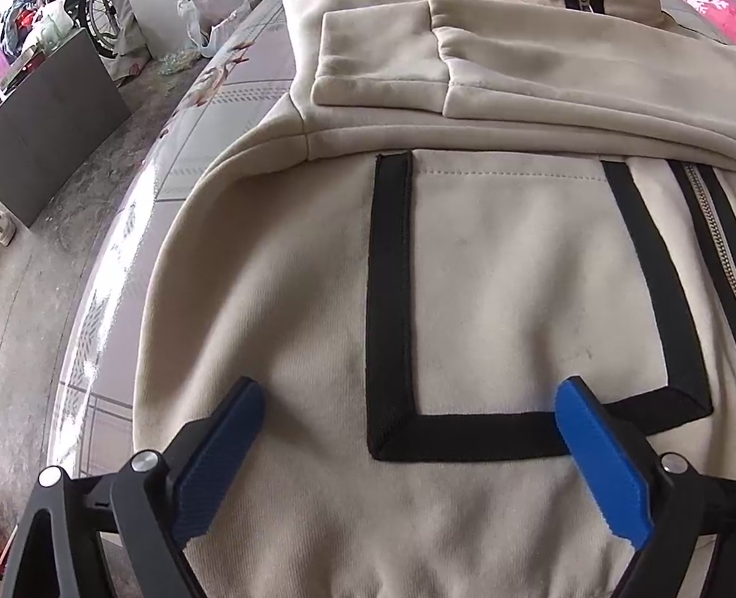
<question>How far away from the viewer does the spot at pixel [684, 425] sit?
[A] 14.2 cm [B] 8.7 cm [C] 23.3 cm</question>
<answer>[B]</answer>
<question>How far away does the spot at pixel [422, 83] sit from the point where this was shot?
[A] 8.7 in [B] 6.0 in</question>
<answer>[B]</answer>
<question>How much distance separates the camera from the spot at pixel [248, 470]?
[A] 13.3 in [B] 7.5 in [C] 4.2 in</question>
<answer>[C]</answer>
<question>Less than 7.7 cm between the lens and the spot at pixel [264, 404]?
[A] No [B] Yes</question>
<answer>[A]</answer>
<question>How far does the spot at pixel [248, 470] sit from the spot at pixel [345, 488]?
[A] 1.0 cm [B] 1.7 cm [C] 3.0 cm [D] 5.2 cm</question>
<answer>[C]</answer>
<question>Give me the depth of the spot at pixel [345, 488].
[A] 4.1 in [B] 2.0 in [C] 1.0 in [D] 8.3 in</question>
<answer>[A]</answer>
